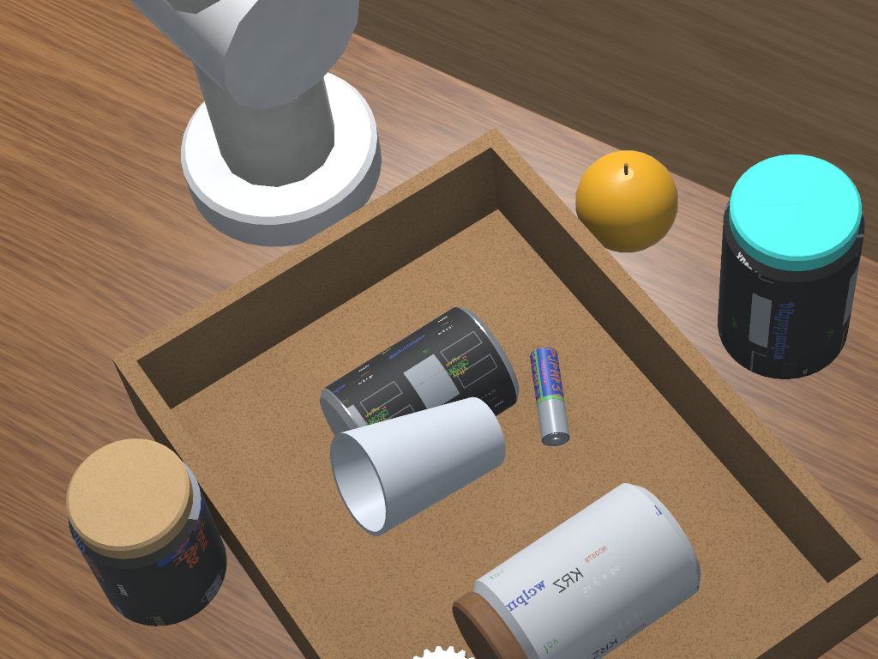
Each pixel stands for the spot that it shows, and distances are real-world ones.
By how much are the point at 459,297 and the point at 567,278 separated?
0.247 ft

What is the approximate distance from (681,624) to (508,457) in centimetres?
15.8

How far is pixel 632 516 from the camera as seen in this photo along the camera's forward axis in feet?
3.759

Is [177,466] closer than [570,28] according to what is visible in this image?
Yes

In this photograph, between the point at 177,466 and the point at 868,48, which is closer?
the point at 177,466

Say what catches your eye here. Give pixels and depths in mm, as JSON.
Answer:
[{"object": "can", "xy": [424, 374], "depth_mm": 1217}, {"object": "battery", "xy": [550, 396], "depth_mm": 1263}]

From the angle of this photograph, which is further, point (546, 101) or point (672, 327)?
point (546, 101)

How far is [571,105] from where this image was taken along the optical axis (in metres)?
1.786

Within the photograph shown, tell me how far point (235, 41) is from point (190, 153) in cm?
21.0

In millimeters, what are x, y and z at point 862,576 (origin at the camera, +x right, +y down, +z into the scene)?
(244, 142, 1120)

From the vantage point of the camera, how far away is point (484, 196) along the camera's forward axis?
1.345m

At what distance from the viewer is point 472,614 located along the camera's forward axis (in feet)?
3.699

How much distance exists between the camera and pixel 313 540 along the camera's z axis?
4.084ft

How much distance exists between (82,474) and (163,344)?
0.121m

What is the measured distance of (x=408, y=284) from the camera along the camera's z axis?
1.341m

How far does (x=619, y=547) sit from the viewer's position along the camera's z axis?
1.137 m

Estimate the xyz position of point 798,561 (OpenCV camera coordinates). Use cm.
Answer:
(22.3, 14.4, 120.7)

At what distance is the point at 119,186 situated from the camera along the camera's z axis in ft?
4.633
